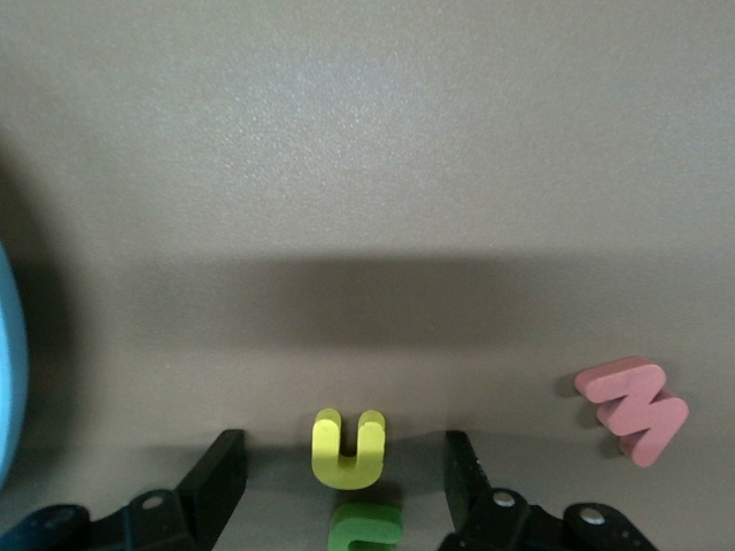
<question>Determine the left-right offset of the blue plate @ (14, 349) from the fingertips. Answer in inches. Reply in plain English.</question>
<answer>Laterally, the blue plate lies away from the gripper tips by 3.2 inches left.</answer>
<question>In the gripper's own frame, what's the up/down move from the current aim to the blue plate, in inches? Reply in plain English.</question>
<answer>To line the gripper up with the blue plate in its own frame, it must move 1.9 inches up.</answer>
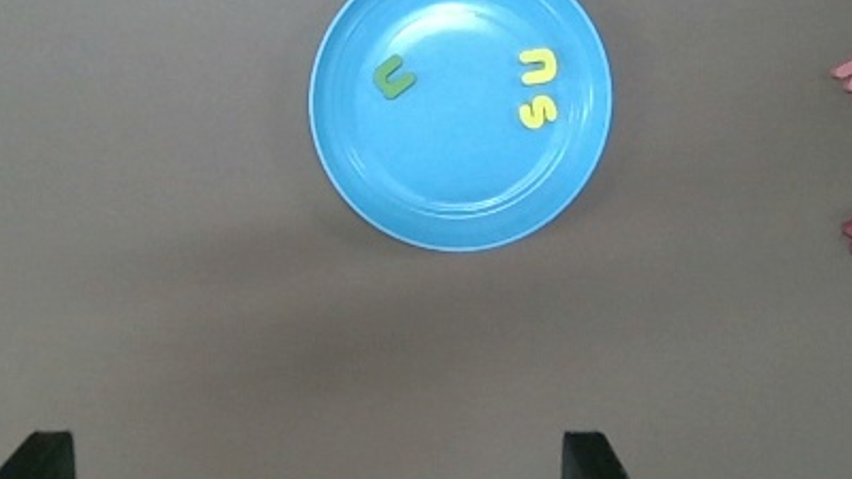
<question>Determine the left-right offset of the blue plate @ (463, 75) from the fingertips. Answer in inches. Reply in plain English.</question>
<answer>Laterally, the blue plate lies away from the gripper tips by 2.8 inches right.</answer>
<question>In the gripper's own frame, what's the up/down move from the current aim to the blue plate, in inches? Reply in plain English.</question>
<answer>To line the gripper up with the blue plate in its own frame, it must move 2.7 inches up.</answer>
